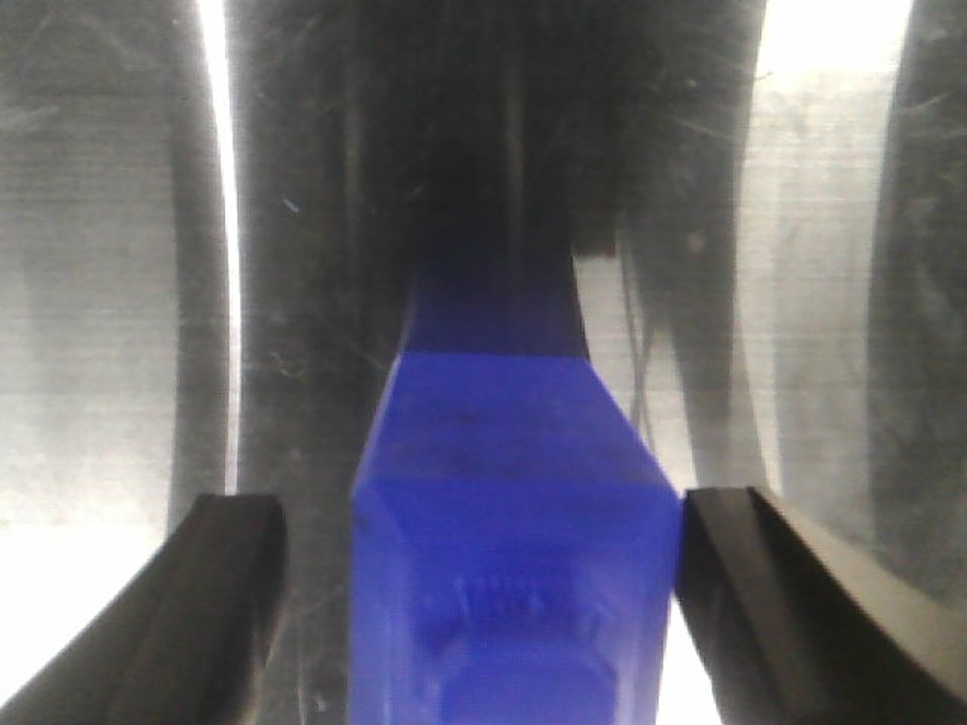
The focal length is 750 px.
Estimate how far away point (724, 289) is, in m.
0.160
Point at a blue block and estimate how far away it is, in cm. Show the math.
Pixel: (519, 517)
Endpoints: (353, 537), (677, 541)
Span in pixels = √((677 - 353)² + (541 - 537)²) = 324 px
Physical span ≈ 4.3 cm
Distance = focal length · physical span / span in pixels = 750 · 4.3 / 324 = 10.0 cm
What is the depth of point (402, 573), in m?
0.092
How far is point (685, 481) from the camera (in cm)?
17.0
